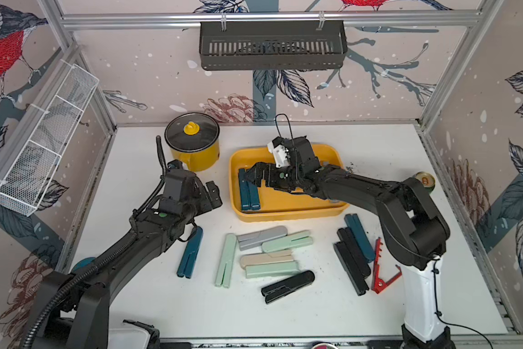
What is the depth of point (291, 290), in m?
0.83
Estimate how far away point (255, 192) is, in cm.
100.9
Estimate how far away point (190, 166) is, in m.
0.99
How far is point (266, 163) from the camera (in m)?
0.89
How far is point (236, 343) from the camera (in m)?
0.78
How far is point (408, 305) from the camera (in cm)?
63.8
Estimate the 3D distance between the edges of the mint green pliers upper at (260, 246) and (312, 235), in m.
0.15
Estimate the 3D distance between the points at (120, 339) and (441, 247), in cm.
56.4
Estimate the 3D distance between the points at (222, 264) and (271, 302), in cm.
15.8
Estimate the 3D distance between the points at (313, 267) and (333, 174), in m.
0.30
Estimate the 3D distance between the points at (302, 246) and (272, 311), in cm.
19.0
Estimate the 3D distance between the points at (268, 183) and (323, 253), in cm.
25.5
